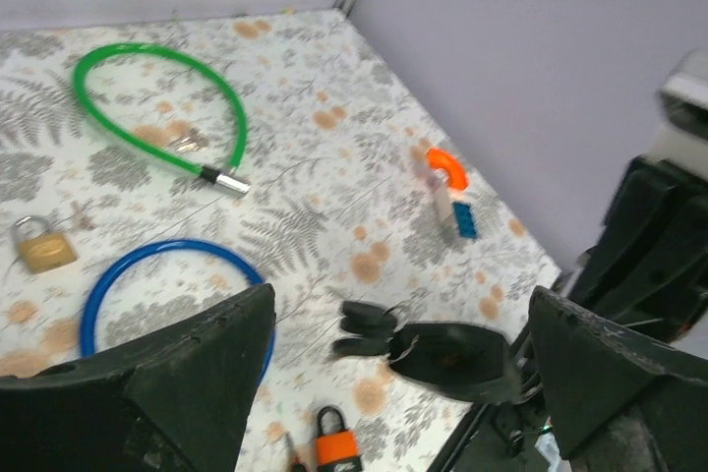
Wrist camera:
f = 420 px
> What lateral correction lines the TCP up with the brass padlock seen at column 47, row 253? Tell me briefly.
About 33.3cm to the left, I think.
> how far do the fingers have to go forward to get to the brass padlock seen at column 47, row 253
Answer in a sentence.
That'd be 16.1cm.
